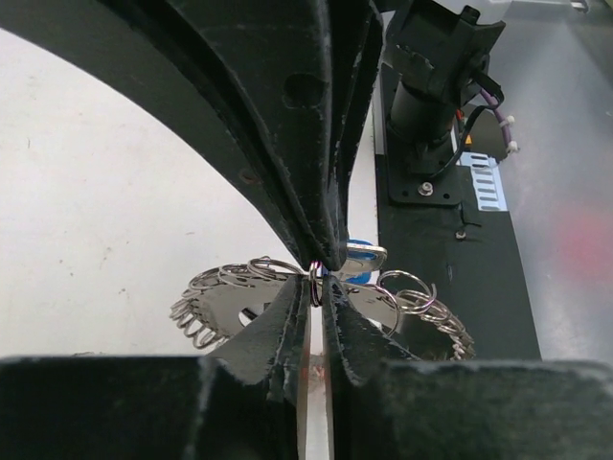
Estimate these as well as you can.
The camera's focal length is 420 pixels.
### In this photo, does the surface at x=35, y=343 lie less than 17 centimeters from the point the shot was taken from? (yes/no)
No.

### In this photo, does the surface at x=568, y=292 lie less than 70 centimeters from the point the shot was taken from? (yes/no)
Yes.

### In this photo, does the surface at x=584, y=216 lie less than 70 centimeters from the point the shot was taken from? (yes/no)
Yes.

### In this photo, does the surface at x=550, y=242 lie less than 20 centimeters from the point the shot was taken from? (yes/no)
No.

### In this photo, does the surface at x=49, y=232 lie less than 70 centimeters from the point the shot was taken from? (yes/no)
Yes.

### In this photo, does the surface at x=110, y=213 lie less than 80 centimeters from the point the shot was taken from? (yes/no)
Yes.

